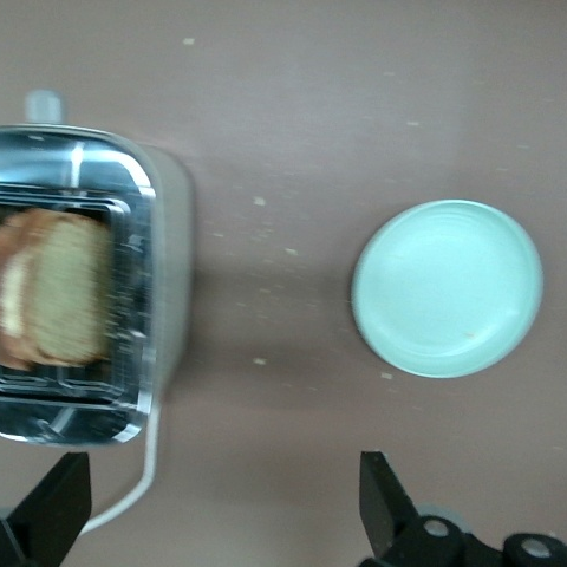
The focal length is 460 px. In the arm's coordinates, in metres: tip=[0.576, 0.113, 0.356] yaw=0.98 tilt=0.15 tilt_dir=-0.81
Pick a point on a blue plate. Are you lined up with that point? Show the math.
Blue plate: pixel (447, 288)
Spot straight below the gripper: (256, 268)
Error right in the image ≈ 0.213 m
Error up in the image ≈ -0.025 m
Image right, in the arm's axes = (cos(yaw), sin(yaw)) = (cos(0.98), sin(0.98)) = (0.557, 0.830)
Image up, in the arm's axes = (-sin(yaw), cos(yaw)) = (-0.830, 0.557)
Move = error right · image right + error up · image up = 0.213 · (0.557, 0.830) + (-0.025) · (-0.830, 0.557) = (0.139, 0.163) m
Target = tip + move = (0.576, 0.113) + (0.139, 0.163) = (0.715, 0.276) m
Distance to move = √(0.139² + 0.163²) = 0.214 m
Lined up (within 0.02 m)? 0.214 ≥ 0.02, so no
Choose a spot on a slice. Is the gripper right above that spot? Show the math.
Slice: pixel (45, 288)
Spot straight below the gripper: (256, 268)
Error right in the image ≈ -0.128 m
Error up in the image ≈ 0.032 m (measured in the arm's xy plane; from this camera angle, the point appears below the landing spot)
Image right, in the arm's axes = (cos(yaw), sin(yaw)) = (cos(0.98), sin(0.98)) = (0.557, 0.830)
Image up, in the arm's axes = (-sin(yaw), cos(yaw)) = (-0.830, 0.557)
Move = error right · image right + error up · image up = -0.128 · (0.557, 0.830) + 0.032 · (-0.830, 0.557) = (-0.098, -0.088) m
Target = tip + move = (0.576, 0.113) + (-0.098, -0.088) = (0.478, 0.025) m
Distance to move = √((-0.098)² + (-0.088)²) = 0.132 m
Lined up (within 0.02 m)? 0.132 ≥ 0.02, so no
